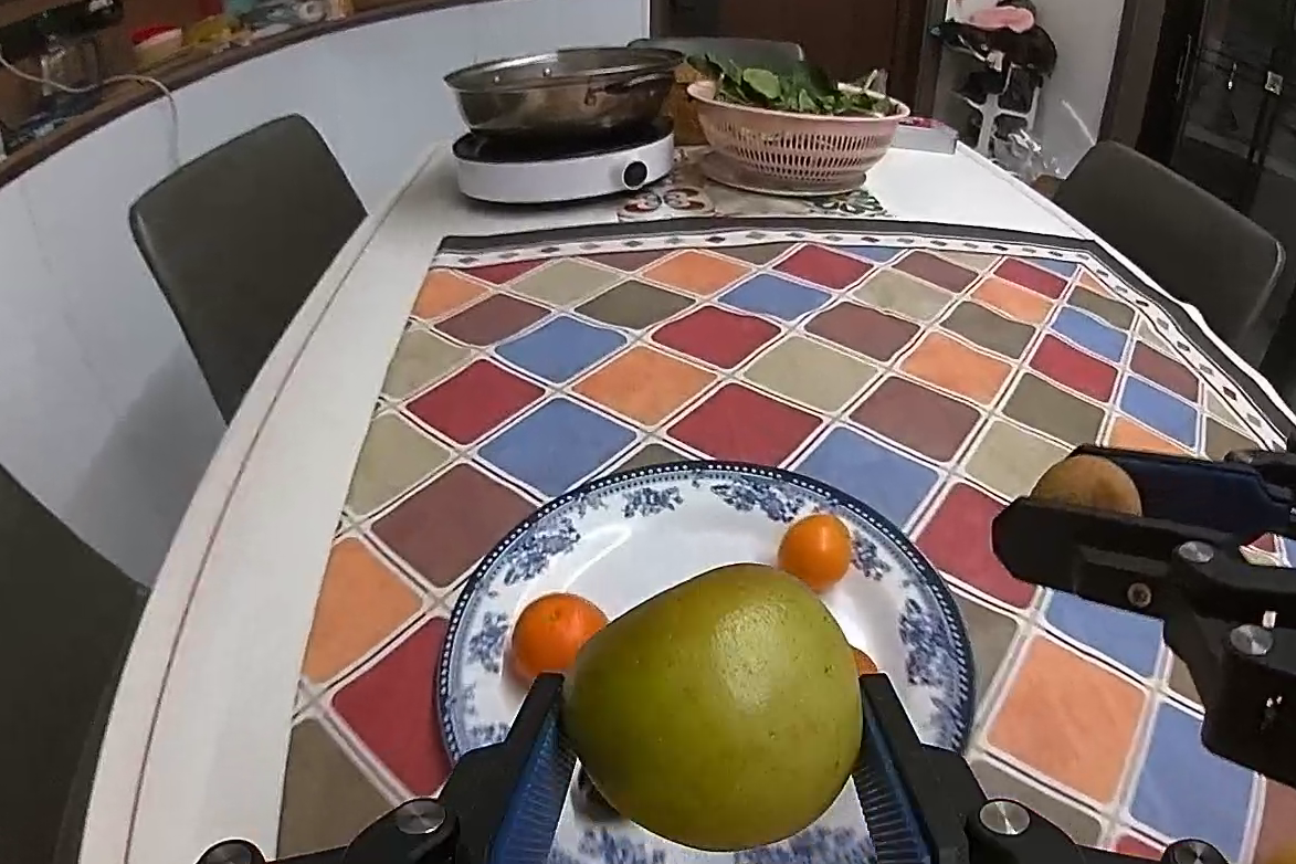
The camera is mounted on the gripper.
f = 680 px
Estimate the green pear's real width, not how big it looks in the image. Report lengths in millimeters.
That'd be about 43 millimeters.
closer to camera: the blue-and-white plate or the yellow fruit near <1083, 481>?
The yellow fruit, I think.
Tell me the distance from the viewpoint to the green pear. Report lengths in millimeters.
Roughly 87 millimeters from the viewpoint.
